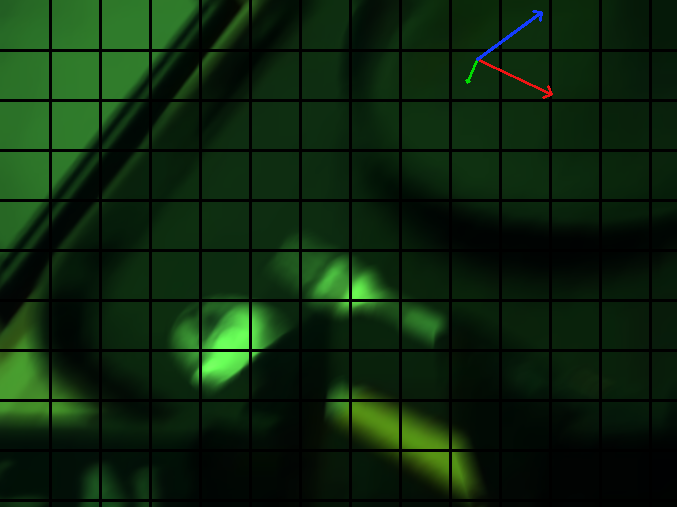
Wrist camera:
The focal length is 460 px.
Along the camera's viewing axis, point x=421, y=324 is 24.3 cm out.
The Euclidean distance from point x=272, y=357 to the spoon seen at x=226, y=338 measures 17.7 cm.
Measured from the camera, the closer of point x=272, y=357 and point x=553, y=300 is point x=272, y=357.
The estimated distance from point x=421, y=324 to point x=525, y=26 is 22.3 cm.
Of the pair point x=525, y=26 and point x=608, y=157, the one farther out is point x=525, y=26.
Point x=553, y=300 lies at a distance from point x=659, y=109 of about 13.7 cm.
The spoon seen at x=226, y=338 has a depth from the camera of 24.7 cm.
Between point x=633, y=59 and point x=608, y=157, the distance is 7.7 cm.
